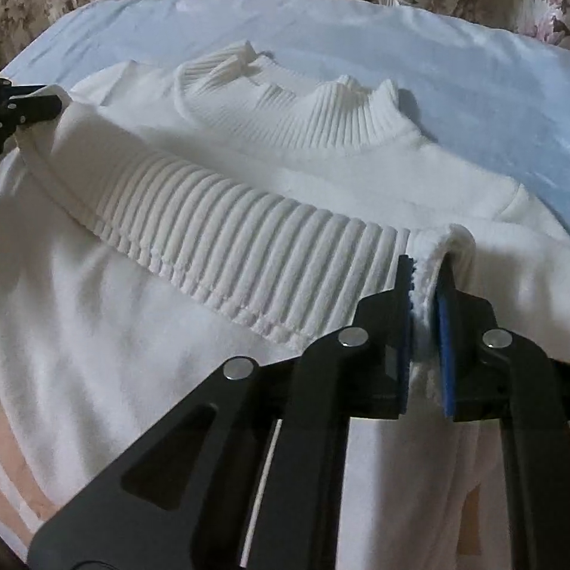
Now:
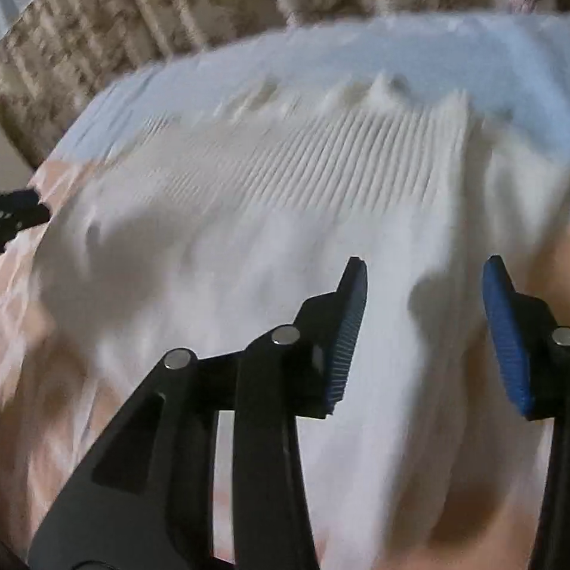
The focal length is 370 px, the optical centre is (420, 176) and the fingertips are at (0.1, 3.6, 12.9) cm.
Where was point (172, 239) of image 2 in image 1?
[84, 250]
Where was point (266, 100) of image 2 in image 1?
[240, 73]
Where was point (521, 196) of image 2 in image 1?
[556, 303]
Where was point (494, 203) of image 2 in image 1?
[531, 307]
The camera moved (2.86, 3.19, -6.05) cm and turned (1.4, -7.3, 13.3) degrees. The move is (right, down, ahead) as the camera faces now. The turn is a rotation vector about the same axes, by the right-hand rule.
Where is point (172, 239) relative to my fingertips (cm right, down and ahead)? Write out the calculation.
Same point in image 1: (84, 250)
Lens distortion: too large to triangulate
Estimated depth ≈ 20.7 cm
Right of the camera ≈ -16.8 cm
Down from the camera ≈ 4.2 cm
From the fingertips = (right, down, depth) − fingertips = (-16.8, 4.2, 20.7) − (0.1, 3.6, 12.9) = (-16.9, 0.6, 7.8) cm
If I closed now, would that point be between the fingertips? no
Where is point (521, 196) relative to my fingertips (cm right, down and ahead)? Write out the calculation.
Same point in image 1: (556, 303)
Lens distortion: large, but it mostly cancels out here
With the camera's turn undone = (556, 303) rotated by (-1.4, 7.3, -13.3) degrees = (643, 279)
Parallax in x = 643 − 521 = 122 px
Pixels from centre = 643 − 420 = 223 px
Depth = (focal length × move right − pixels from centre × move ahead) ÷ parallax = (370 × 2.86 − 223 × (-6.05)) ÷ 122 = (1058.2 − (-1349.15)) ÷ 122 = 2407.35 ÷ 122 = 19.7 cm
Right of the camera = (x − centre x) × depth ÷ focal length = (521 − 420) × 19.7 ÷ 370 = 5.4 cm
Down from the camera = (y − centre y) × depth ÷ focal length = (196 − 176) × 19.7 ÷ 370 = 1.1 cm
From the fingertips = (right, down, depth) − fingertips = (5.4, 1.1, 19.7) − (0.1, 3.6, 12.9) = (5.3, -2.5, 6.8) cm
If I closed now, would that point be between the fingertips? no
